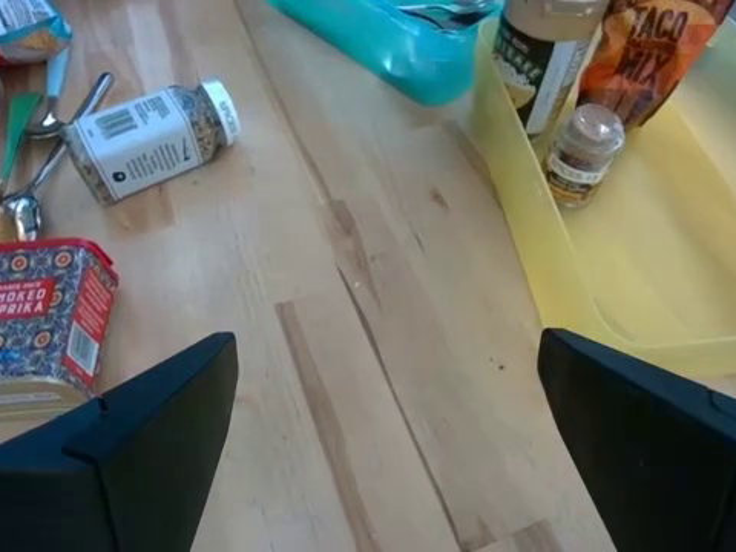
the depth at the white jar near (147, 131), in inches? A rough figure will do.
It's roughly 12 in from the lens.

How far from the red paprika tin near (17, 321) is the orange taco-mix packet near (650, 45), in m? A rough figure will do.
The distance is about 0.42 m.

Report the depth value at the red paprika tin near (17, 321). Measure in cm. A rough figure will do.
I'd say 23 cm.

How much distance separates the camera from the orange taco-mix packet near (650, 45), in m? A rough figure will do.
Around 0.34 m.

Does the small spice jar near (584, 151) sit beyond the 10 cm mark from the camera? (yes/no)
Yes.

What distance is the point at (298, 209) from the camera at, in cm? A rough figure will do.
About 33 cm.

